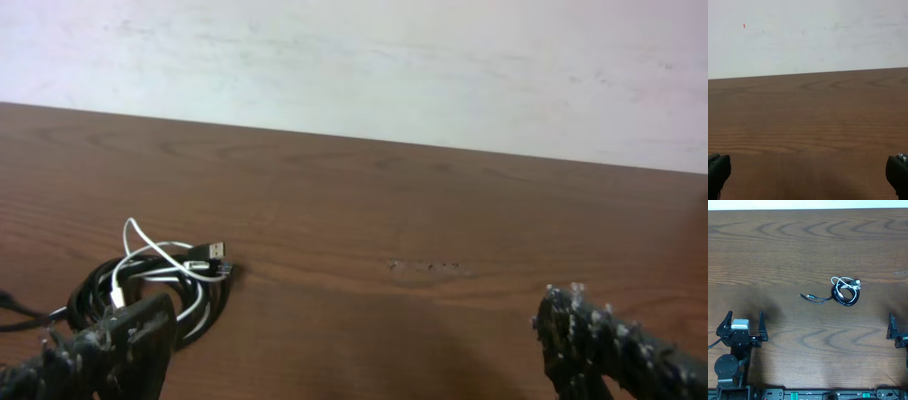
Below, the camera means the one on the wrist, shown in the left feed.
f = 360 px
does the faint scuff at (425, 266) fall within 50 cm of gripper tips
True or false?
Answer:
True
